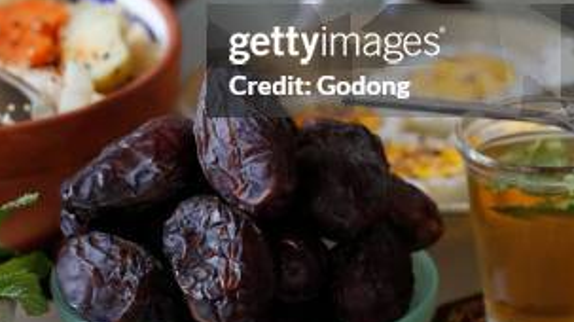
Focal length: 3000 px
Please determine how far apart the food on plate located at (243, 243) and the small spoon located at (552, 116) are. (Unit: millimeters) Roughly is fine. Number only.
121
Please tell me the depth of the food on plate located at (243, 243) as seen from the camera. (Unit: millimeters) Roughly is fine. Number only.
928
